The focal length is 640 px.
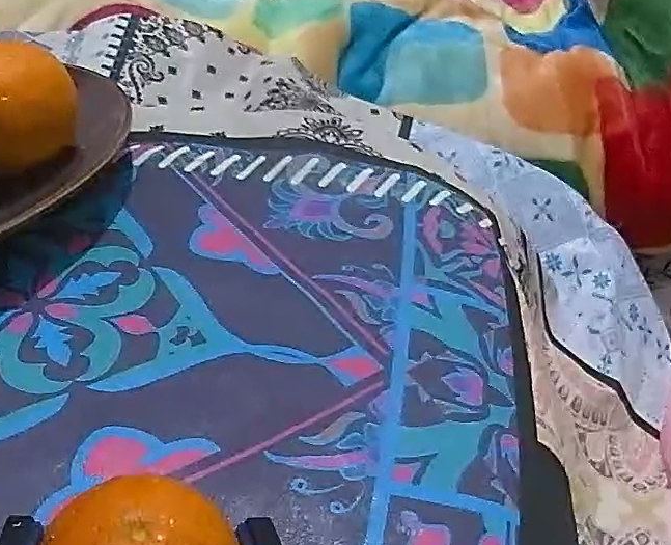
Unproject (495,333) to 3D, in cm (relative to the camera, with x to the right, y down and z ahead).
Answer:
(4.7, 1.6, 18.2)

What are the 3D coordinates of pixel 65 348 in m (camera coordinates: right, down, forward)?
(-0.070, 0.019, 0.155)

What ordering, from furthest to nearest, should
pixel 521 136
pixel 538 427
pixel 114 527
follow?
pixel 521 136 → pixel 538 427 → pixel 114 527

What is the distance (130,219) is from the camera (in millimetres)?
203

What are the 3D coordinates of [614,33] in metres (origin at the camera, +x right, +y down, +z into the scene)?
(0.290, -0.238, 0.564)

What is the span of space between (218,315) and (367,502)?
0.223 ft

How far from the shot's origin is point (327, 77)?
1.526 ft

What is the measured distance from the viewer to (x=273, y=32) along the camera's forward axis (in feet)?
1.581

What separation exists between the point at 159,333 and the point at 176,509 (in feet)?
0.241

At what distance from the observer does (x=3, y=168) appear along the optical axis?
0.632ft

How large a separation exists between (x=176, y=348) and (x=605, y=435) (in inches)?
12.03

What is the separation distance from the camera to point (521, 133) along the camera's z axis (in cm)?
44.6

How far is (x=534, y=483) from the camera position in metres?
0.146

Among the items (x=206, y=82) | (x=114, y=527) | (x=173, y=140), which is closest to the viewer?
(x=114, y=527)

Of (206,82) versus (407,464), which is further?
(206,82)

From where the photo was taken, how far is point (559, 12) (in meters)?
0.648

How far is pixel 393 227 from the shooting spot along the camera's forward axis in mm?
215

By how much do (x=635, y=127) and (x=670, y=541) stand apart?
0.300 metres

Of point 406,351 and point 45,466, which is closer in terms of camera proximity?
point 45,466

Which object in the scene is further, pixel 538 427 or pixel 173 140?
pixel 173 140

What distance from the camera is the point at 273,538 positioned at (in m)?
0.105

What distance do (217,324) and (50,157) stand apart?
9.3 cm
